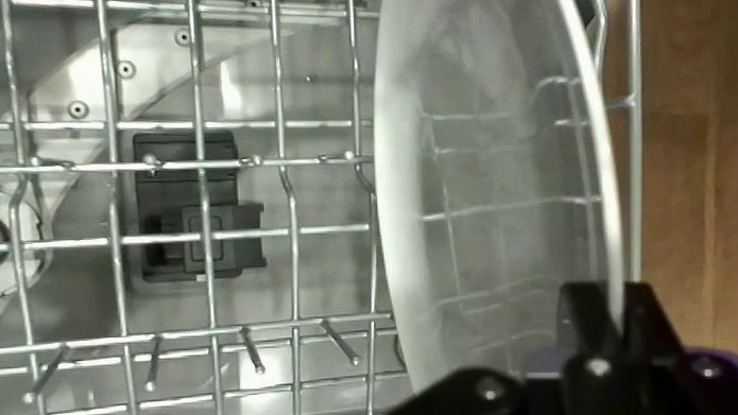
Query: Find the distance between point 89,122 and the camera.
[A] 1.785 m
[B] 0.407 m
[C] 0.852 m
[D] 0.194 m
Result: B
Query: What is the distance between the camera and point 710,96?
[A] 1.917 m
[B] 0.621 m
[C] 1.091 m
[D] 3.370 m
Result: C
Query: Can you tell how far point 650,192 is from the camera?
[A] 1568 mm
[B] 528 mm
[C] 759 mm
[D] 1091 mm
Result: D
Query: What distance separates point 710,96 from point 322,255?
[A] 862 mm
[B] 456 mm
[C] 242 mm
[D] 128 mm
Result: A
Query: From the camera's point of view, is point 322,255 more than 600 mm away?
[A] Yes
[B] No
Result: B
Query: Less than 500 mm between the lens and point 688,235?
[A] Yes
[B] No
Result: B
